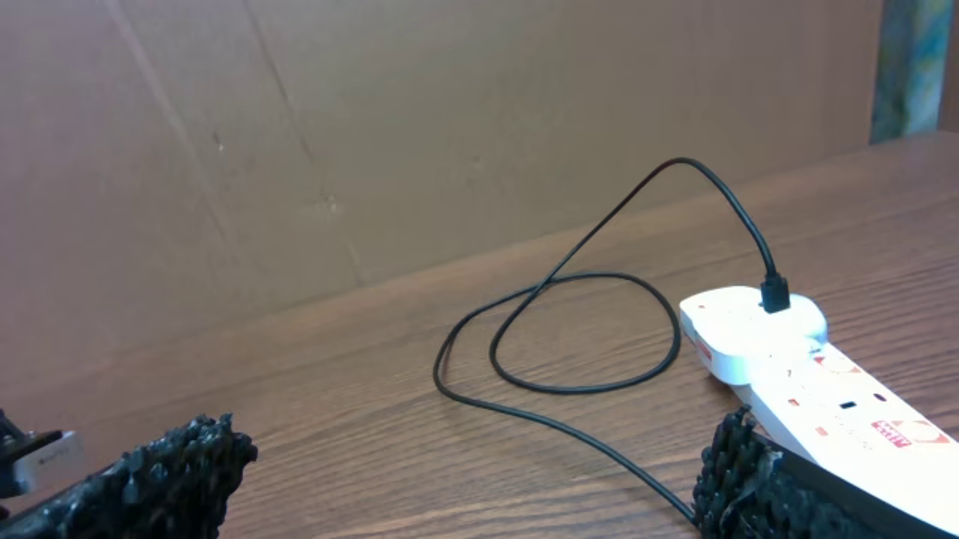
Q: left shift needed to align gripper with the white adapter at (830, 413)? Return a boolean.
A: false
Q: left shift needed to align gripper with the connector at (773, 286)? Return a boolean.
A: false
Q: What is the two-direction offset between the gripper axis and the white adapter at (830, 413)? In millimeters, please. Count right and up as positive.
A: [187, -105]
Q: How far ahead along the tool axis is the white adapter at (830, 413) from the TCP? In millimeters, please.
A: 129
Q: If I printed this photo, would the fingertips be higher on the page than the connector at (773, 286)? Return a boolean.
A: false
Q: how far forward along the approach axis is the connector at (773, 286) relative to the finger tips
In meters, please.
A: 0.191
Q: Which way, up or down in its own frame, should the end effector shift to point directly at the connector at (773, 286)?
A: down
